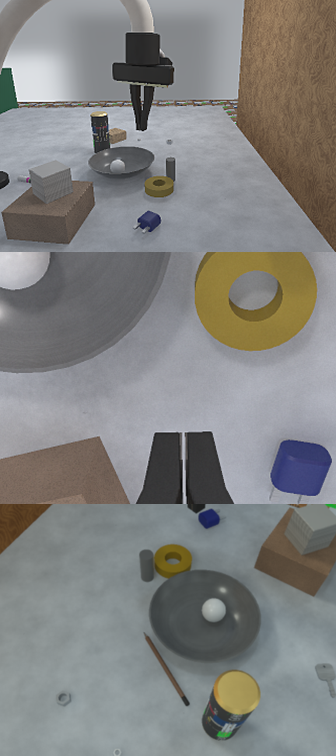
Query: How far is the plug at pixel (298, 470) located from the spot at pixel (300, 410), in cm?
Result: About 4.1 cm
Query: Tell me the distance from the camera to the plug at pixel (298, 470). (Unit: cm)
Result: About 33.1 cm
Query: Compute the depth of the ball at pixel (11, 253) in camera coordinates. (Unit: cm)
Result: About 24.5 cm
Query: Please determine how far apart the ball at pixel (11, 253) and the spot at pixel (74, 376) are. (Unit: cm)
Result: About 10.8 cm
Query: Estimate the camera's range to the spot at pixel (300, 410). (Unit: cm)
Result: About 33.5 cm
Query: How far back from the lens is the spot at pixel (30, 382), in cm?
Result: About 33.5 cm
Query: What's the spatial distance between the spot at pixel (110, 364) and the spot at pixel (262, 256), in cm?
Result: About 12.7 cm
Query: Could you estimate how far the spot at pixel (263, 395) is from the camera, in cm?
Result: About 33.0 cm
